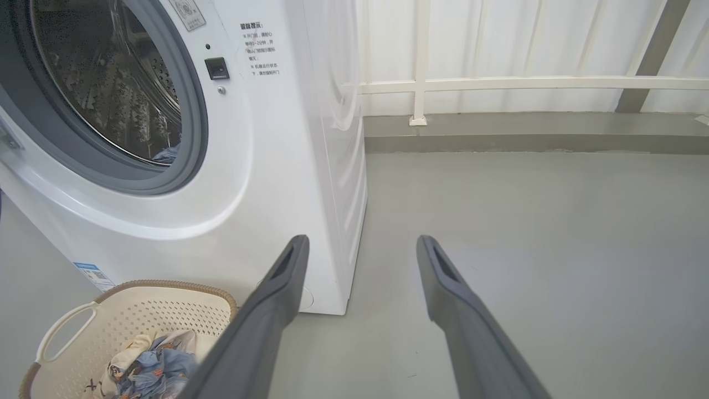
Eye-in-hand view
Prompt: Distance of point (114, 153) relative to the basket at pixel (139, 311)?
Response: approx 28.8 cm

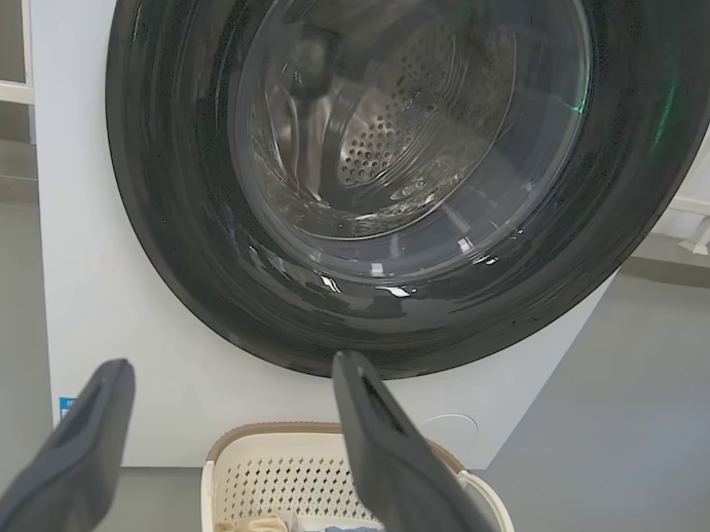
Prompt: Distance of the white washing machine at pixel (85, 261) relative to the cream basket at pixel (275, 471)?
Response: approx 31.1 cm

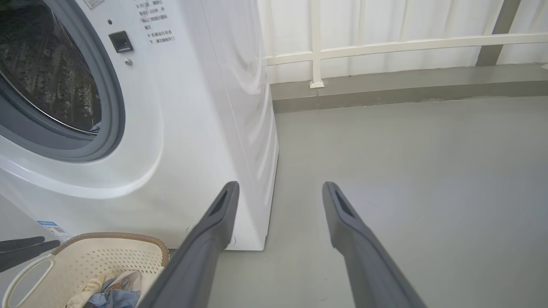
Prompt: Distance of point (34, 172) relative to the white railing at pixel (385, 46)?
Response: approx 117.2 cm

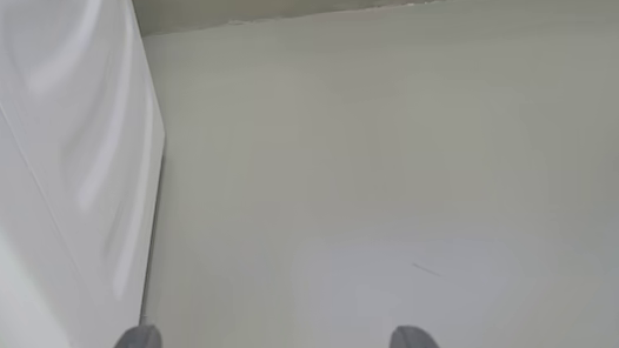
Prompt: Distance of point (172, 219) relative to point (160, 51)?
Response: approx 42.5 cm

